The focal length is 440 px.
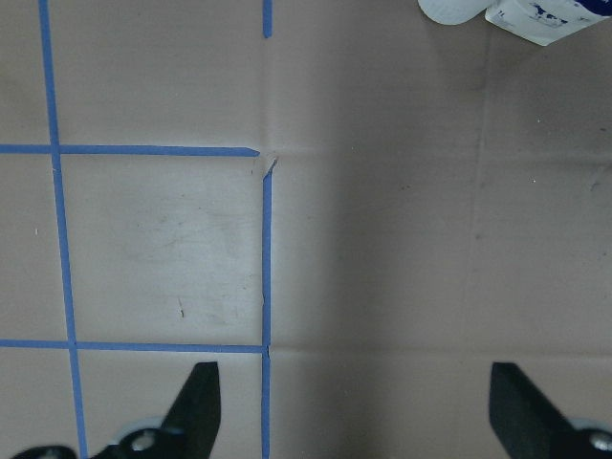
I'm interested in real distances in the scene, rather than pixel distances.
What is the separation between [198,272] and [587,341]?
48.0 centimetres

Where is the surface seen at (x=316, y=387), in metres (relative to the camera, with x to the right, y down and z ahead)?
(0.011, 0.196, 0.556)

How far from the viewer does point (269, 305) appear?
53.6 centimetres

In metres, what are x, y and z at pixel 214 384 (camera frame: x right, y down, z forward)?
(-0.030, 0.049, 0.142)

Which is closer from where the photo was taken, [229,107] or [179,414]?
[179,414]

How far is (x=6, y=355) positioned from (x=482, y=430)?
1.994ft

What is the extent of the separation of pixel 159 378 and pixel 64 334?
12.8 centimetres

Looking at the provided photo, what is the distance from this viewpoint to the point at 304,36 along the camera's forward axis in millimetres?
478

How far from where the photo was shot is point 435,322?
53.7cm

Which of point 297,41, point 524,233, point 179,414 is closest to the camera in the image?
point 179,414

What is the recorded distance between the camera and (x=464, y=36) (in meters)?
0.477

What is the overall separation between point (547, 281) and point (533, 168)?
0.136 metres

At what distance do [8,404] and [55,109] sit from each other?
378 millimetres

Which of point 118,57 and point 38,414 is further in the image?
point 38,414

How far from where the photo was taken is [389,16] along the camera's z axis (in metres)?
0.474

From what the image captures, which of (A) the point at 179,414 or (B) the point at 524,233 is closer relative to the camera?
(A) the point at 179,414

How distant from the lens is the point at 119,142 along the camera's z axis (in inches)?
19.78

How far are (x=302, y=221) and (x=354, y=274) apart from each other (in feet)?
0.292

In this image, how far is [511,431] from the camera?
13.0cm

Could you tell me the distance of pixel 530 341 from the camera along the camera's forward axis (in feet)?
1.772

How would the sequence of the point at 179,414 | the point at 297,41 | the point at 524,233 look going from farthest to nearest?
1. the point at 524,233
2. the point at 297,41
3. the point at 179,414

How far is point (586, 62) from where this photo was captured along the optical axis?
47.9 centimetres

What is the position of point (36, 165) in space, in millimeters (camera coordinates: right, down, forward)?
(-312, -75, 508)
